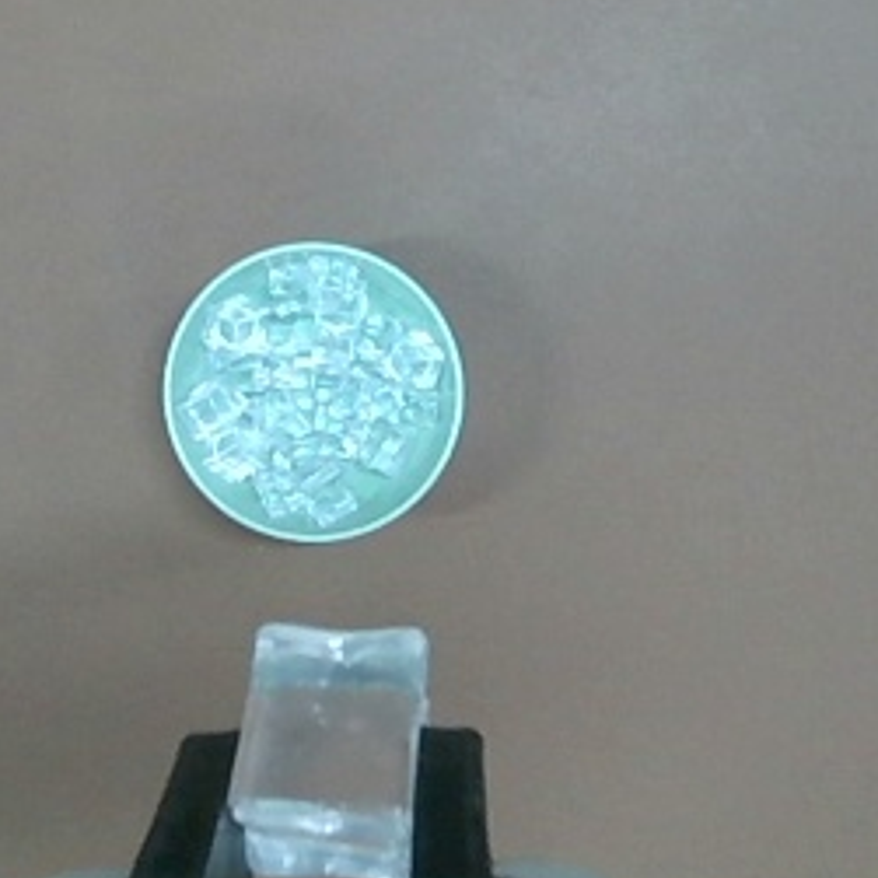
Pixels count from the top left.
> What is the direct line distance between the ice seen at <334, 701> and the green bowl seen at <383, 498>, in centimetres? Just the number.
46.1
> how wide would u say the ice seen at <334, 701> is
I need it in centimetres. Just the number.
1.9
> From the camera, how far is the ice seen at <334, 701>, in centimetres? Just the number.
15.7
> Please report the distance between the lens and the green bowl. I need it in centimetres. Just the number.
61.7
